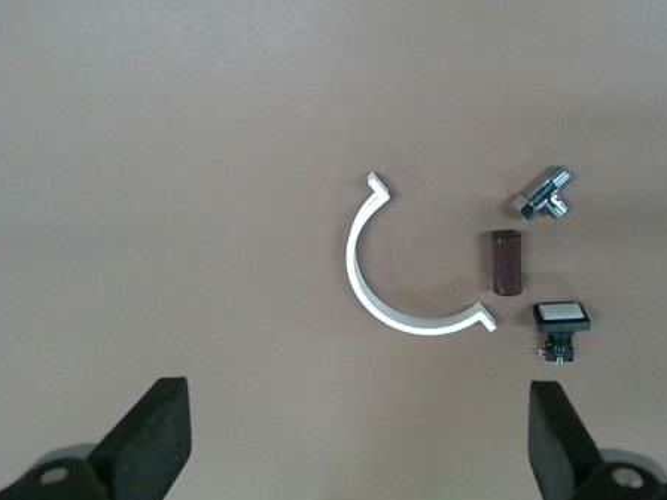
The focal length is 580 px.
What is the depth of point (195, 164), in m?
0.576
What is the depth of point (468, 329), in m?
0.608
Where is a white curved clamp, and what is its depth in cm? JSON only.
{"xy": [422, 326], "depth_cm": 59.1}
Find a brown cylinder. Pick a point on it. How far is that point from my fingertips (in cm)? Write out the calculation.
Where the fingertips would meet: at (358, 413), depth ≈ 16.4 cm
Brown cylinder: at (506, 241), depth ≈ 55.6 cm
Ahead = object depth - fingertip depth = 55.6 - 16.4 = 39.2 cm
Right of the fingertips ≈ 11.8 cm
Down from the fingertips ≈ -1.7 cm
Distance = √(ahead² + right² + down²) = √(39.2² + 11.8² + (-1.7)²) = 41.0 cm
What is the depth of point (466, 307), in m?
0.602
